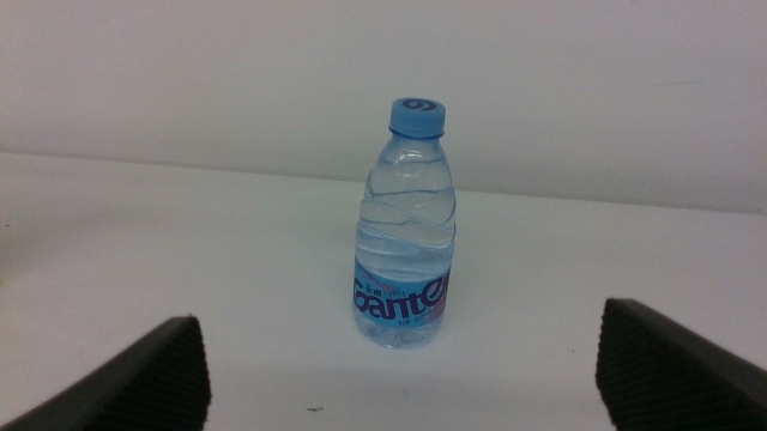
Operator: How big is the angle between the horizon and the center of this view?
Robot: About 29 deg
